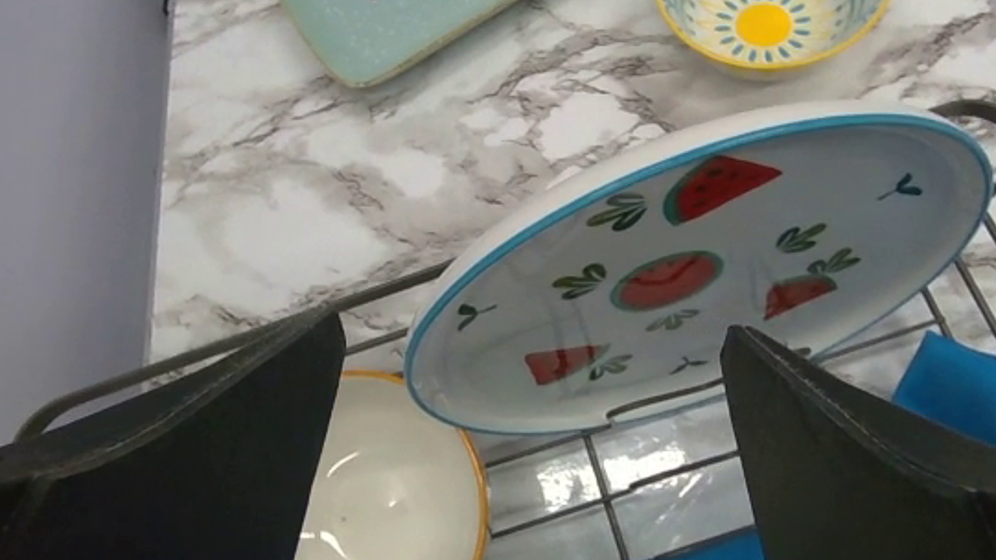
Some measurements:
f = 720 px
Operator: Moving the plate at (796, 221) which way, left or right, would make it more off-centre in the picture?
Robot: right
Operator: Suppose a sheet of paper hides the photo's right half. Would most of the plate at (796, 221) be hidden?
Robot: yes
